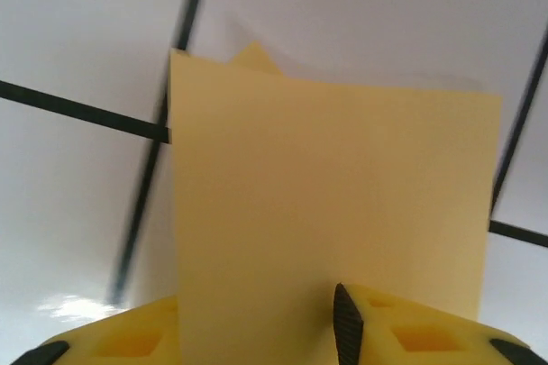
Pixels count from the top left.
The horizontal offset in the image from the tool tip to the paper located at (314, 187) is 1.0 cm right.
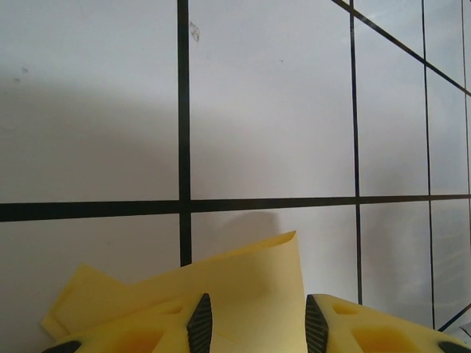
The horizontal offset in the image from the tool tip to the yellow paper located at (252, 282) is 0.2 cm left.
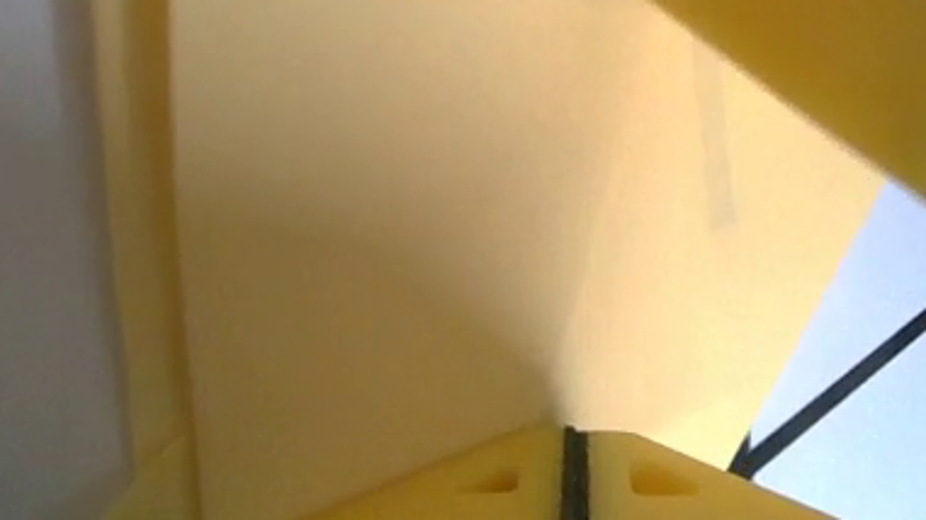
The horizontal offset in the image from the tool tip to the yellow sheet located at (465, 195) is 0.9 cm left.
